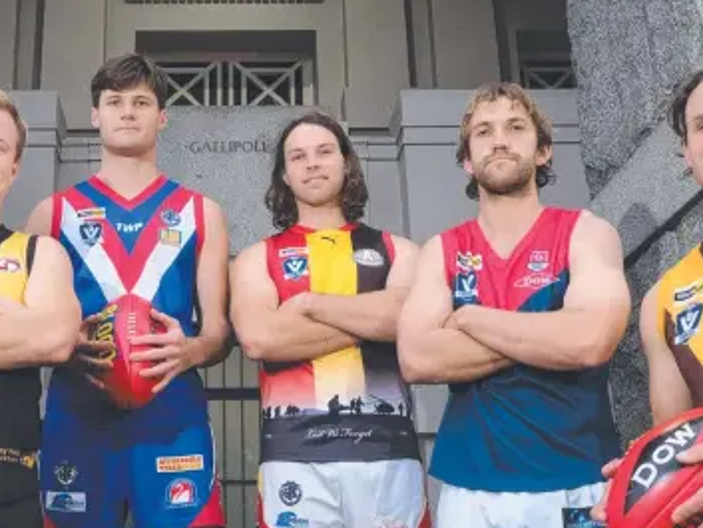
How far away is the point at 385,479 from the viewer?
12.4ft

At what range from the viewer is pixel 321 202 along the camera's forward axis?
13.8ft

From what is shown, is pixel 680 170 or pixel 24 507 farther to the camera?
pixel 680 170

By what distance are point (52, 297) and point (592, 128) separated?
343 cm

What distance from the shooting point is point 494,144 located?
12.5 feet

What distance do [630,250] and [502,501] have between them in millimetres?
2081

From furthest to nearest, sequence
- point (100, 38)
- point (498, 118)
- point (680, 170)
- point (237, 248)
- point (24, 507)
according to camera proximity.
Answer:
point (100, 38), point (237, 248), point (680, 170), point (498, 118), point (24, 507)

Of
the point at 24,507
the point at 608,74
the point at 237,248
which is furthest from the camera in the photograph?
the point at 237,248

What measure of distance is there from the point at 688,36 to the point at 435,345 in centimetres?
201

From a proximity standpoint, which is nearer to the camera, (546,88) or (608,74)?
(608,74)

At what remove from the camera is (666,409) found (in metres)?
3.31

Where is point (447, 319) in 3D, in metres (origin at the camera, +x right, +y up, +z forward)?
(0.32, -0.19, 3.59)

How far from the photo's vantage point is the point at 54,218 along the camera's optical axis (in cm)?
416

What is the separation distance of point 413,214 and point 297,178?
485cm

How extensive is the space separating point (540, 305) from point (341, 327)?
72 cm

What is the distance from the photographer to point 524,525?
133 inches

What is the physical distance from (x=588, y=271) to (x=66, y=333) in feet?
5.79

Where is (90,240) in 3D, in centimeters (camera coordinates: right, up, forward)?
(-106, 10, 411)

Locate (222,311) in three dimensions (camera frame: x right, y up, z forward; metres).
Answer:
(-0.52, -0.19, 4.10)

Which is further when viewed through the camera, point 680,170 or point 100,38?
point 100,38

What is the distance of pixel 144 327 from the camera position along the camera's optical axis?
3.62m

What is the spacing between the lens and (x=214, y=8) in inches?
411

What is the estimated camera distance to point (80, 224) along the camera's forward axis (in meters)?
4.13
